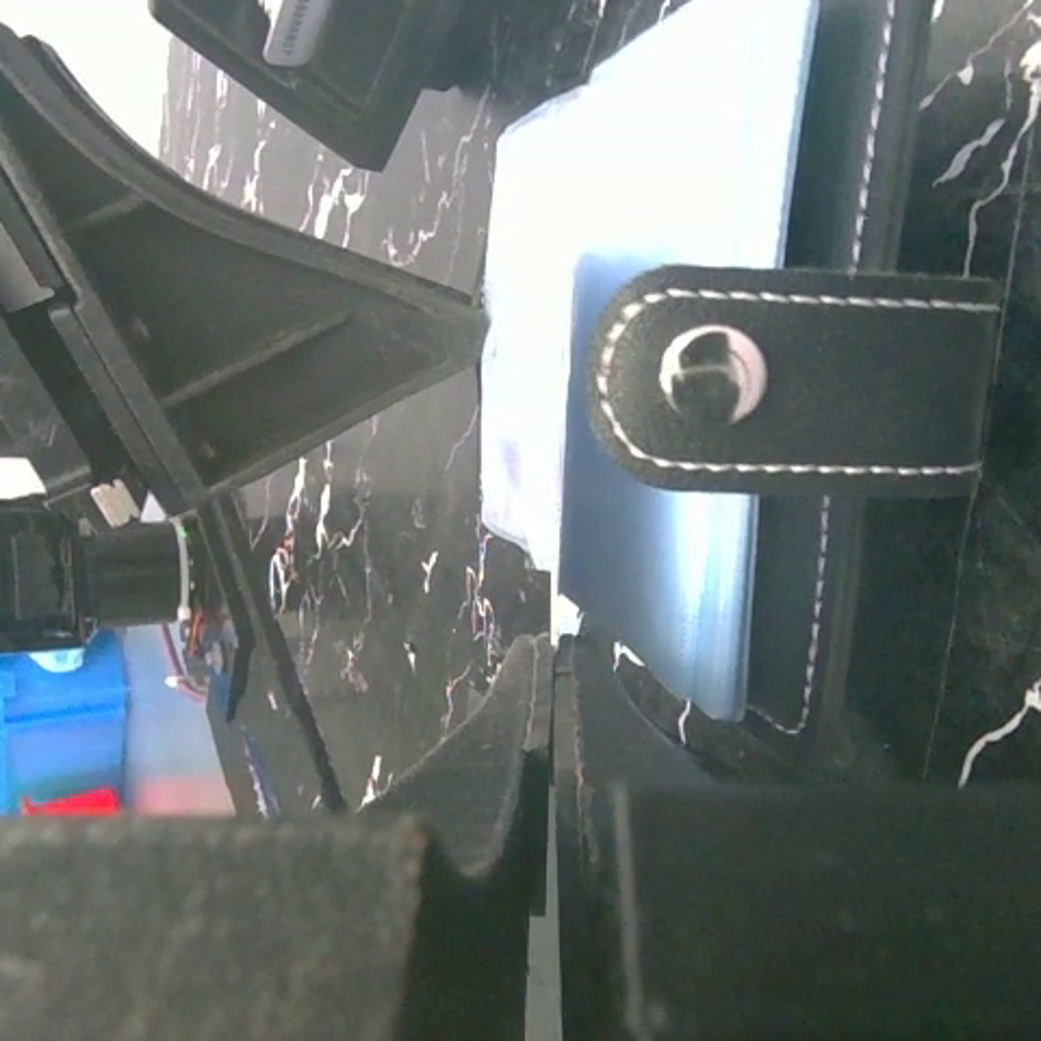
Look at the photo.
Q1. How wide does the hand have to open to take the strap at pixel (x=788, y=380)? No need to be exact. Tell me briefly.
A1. Around 24 millimeters across.

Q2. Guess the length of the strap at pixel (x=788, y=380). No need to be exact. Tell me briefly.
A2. 43 millimeters or so.

